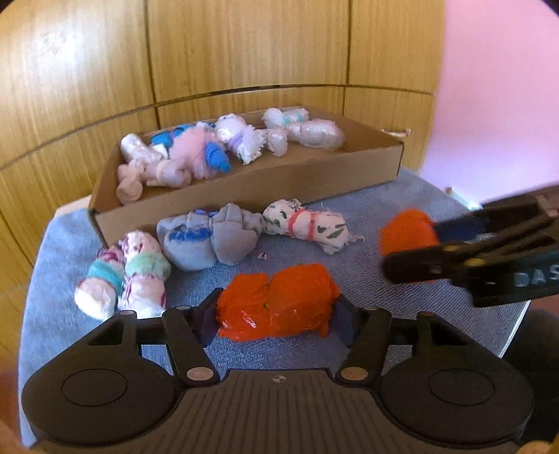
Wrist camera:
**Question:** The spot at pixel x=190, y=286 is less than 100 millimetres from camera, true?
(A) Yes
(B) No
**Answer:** (B)

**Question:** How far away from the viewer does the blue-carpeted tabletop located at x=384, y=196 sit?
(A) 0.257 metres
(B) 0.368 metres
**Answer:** (A)

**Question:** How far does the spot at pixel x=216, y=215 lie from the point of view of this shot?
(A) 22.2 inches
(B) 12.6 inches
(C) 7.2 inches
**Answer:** (C)

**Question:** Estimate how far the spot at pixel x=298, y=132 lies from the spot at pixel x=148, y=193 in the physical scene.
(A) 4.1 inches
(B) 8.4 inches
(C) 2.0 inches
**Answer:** (B)

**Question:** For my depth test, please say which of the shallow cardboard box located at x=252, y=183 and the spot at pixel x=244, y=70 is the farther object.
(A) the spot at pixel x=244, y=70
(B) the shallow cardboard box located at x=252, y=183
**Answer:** (A)

